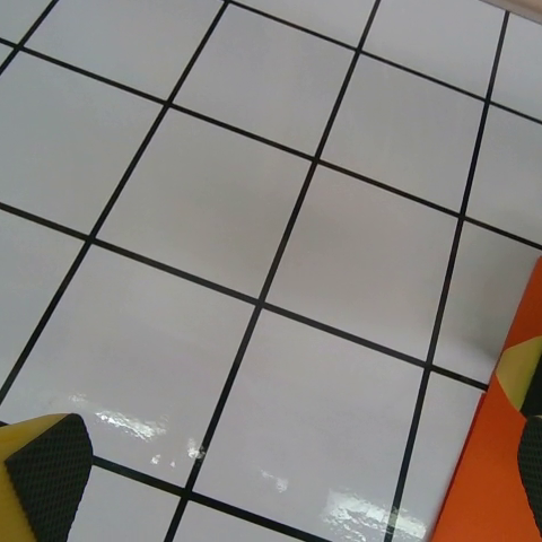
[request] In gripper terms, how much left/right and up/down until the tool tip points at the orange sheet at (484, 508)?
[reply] 3.7 in to the right; 5.4 in down.
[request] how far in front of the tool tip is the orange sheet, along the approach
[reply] Around 3.2 in.
